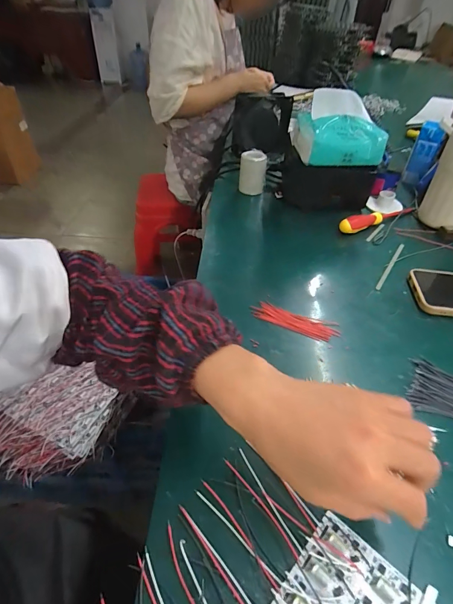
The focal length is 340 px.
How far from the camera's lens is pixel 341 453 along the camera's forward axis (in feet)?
0.614

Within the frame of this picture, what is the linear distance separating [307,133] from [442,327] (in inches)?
12.99

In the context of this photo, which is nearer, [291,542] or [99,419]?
[291,542]

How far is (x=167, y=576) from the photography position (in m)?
0.223

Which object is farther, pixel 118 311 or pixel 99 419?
pixel 99 419

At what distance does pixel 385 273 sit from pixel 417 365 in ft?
0.511

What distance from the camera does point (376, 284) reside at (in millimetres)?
451

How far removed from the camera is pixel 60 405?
0.606 metres

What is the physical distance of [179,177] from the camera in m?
1.113

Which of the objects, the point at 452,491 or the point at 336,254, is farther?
the point at 336,254

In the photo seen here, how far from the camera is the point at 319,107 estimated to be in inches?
18.96

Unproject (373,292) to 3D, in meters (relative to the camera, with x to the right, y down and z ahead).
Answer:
(0.193, -0.014, 0.443)

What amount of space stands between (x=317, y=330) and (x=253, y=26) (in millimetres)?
1409

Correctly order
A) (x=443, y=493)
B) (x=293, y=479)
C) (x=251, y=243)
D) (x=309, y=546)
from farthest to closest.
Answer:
(x=251, y=243) → (x=443, y=493) → (x=309, y=546) → (x=293, y=479)

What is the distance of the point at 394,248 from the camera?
0.515 metres

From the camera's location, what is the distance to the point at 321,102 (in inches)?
18.76

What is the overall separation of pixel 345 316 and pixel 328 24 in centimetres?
120.7

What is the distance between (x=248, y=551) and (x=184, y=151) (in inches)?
40.87

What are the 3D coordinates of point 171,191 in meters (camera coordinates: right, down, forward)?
(-0.194, -0.389, 1.188)

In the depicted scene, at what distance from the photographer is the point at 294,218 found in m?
0.563

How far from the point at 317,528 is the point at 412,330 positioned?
0.253m

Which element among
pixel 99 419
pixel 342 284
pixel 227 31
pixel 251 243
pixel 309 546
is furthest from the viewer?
pixel 227 31

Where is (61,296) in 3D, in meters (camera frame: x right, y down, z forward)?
(-0.129, -0.005, 0.266)
